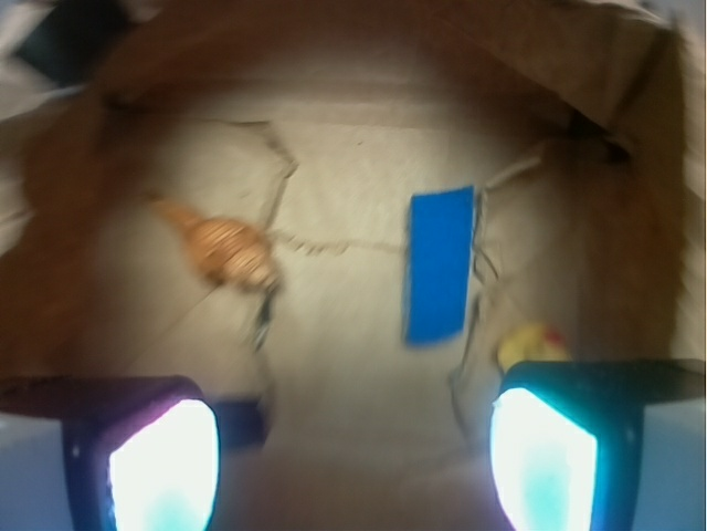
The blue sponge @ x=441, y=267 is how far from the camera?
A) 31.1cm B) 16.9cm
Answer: B)
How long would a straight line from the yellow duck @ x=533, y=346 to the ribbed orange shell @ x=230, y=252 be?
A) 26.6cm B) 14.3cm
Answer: B)
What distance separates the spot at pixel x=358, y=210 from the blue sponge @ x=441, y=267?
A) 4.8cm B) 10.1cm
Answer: A)
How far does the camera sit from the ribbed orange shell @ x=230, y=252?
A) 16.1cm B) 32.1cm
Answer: A)
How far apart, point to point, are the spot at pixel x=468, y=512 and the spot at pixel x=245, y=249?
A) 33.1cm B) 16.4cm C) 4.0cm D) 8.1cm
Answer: B)
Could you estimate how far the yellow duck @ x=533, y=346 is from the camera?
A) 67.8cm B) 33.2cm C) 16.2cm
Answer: C)
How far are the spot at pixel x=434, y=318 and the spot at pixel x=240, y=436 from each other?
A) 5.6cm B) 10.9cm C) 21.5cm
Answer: B)
